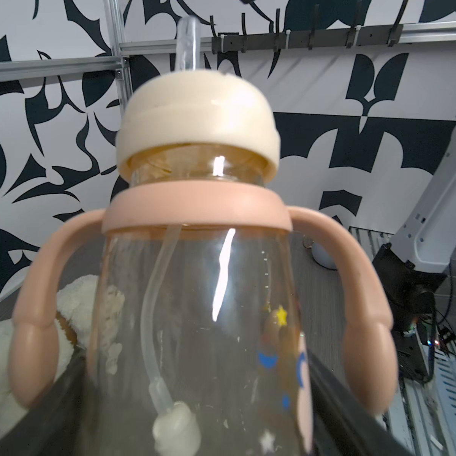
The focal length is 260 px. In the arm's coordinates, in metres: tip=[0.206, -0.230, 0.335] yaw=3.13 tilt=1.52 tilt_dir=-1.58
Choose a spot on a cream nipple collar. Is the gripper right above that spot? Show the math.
Cream nipple collar: pixel (197, 118)
Going straight down, the gripper lands at: (192, 363)
Gap right in the image ≈ 0.006 m
Gap up in the image ≈ 0.013 m
Image right, in the arm's axes = (cos(yaw), sin(yaw)) = (cos(3.13), sin(3.13)) = (-1.000, 0.012)
Image up, in the arm's axes = (-sin(yaw), cos(yaw)) = (-0.012, -1.000)
Move = gap right × image right + gap up × image up = 0.006 × (-1.000, 0.012) + 0.013 × (-0.012, -1.000) = (-0.006, -0.013) m
New position = tip + move = (0.206, -0.230) + (-0.006, -0.013) = (0.200, -0.243) m
Length of the move = √((-0.006)² + (-0.013)²) = 0.014 m
Lined up (within 0.02 m)? 0.014 < 0.02, so yes
